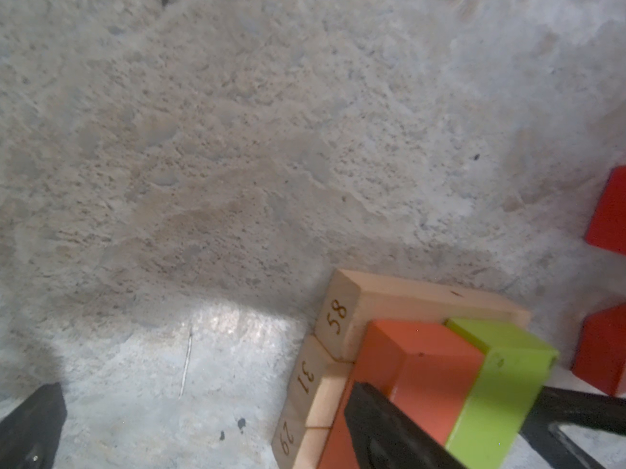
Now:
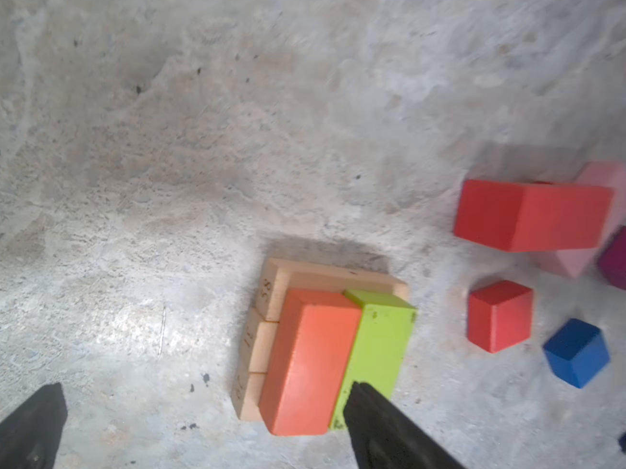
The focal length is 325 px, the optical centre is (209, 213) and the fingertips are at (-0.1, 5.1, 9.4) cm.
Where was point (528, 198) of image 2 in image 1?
out of view
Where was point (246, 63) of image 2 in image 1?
out of view
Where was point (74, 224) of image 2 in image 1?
[60, 215]
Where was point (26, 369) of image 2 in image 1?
out of view
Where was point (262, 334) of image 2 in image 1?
[329, 378]
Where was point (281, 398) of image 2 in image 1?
out of view
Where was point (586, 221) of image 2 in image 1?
out of view
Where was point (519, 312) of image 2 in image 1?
out of view
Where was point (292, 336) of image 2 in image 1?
[381, 393]
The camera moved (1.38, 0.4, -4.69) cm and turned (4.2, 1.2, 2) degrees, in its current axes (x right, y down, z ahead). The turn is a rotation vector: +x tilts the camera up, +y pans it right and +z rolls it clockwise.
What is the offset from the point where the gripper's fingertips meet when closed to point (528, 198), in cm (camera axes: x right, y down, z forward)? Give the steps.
Match in image 1: out of view, so can't triangulate
Estimated depth ≈ 14.8 cm
Right of the camera = (x − centre x) × depth ÷ focal length = (528 − 209) × 14.8 ÷ 325 = 14.5 cm
Down from the camera = (y − centre y) × depth ÷ focal length = (198 − 213) × 14.8 ÷ 325 = -0.7 cm
Offset = (right, down, depth) − fingertips = (14.5, -0.7, 14.8) − (-0.1, 5.1, 9.4) = (14.6, -5.8, 5.4) cm
Would closing now pinch that exact spot? no
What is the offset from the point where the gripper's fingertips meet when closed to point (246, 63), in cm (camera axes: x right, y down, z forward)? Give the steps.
Match in image 1: out of view, so can't triangulate
Estimated depth ≈ 13.4 cm
Right of the camera ≈ 1.6 cm
Down from the camera ≈ -5.8 cm
Offset = (right, down, depth) − fingertips = (1.6, -5.8, 13.4) − (-0.1, 5.1, 9.4) = (1.7, -10.9, 4.0) cm
Would closing now pinch that exact spot? no
